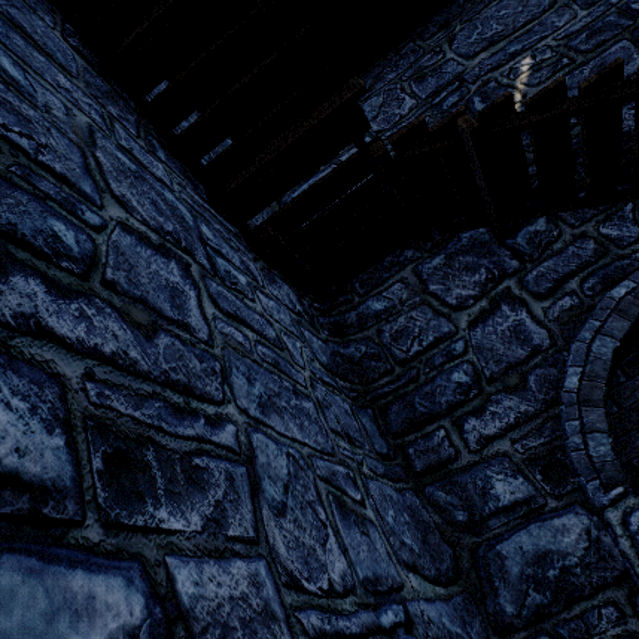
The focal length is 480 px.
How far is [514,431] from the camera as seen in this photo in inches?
181

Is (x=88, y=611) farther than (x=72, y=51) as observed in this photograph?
No

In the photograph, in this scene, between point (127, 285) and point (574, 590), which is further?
point (574, 590)

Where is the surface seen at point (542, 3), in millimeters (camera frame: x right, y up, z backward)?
(2956, 4249, -6389)

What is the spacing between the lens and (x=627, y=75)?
5450 mm

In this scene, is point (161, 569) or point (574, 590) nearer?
point (161, 569)

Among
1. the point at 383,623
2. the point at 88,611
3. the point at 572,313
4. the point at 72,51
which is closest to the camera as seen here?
the point at 88,611

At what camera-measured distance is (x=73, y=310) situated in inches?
70.5

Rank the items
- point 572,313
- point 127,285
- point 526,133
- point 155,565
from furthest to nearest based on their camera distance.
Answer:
point 526,133
point 572,313
point 127,285
point 155,565

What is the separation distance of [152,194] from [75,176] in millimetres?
891

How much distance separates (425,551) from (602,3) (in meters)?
6.62

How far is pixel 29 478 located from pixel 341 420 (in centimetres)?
310

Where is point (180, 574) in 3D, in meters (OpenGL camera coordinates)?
(-0.45, -0.81, -1.56)

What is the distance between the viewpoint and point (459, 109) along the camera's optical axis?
4269 millimetres

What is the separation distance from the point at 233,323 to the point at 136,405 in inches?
56.7

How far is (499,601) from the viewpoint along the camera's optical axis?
4.14 metres

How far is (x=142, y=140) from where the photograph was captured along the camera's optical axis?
3.78 meters

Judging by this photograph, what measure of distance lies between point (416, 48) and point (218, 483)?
732cm

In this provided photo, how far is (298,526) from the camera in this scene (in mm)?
2440

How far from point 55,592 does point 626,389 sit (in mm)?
5028

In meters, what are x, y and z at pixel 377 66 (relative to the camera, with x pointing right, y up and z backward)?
(0.89, 4.05, -7.41)

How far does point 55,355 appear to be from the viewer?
1.58 metres

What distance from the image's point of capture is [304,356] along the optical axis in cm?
431
